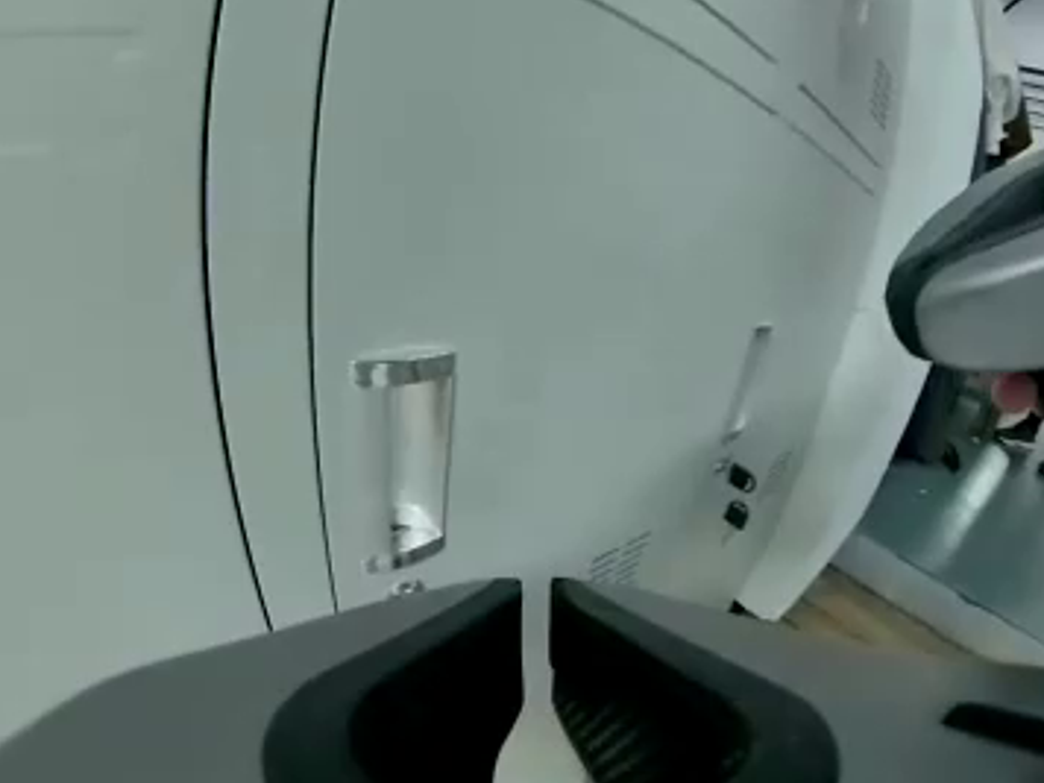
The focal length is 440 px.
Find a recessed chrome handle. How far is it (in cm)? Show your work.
Pixel: (400, 461)
Edge pixels: (365, 461), (450, 461)
Span in the image = 450 - 365 = 85 px
Physical span ≈ 3.9 cm
Distance = focal length · physical span / span in the image = 440 · 3.9 / 85 = 20.2 cm
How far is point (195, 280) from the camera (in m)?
0.118
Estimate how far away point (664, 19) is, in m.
0.183
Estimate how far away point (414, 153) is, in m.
0.146
